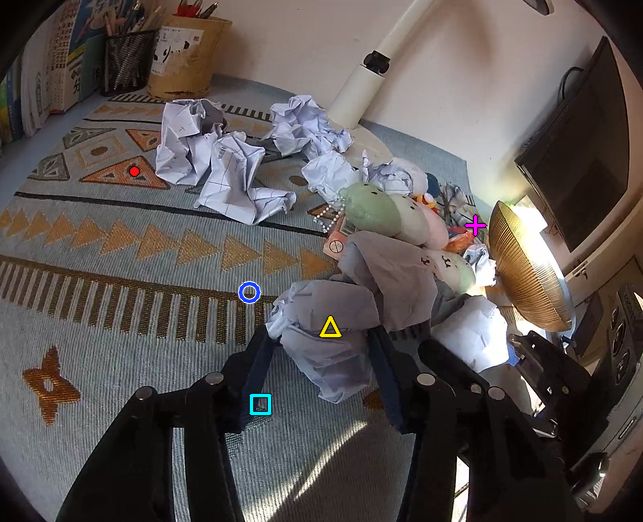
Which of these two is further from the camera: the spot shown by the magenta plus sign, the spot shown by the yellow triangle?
I'd go with the spot shown by the magenta plus sign.

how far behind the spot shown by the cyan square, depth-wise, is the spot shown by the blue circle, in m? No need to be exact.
The spot shown by the blue circle sits 0.03 m further back.

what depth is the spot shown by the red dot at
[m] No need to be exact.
Somewhere near 0.14 m.

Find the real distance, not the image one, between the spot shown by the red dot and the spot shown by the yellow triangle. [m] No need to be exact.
Roughly 0.19 m.

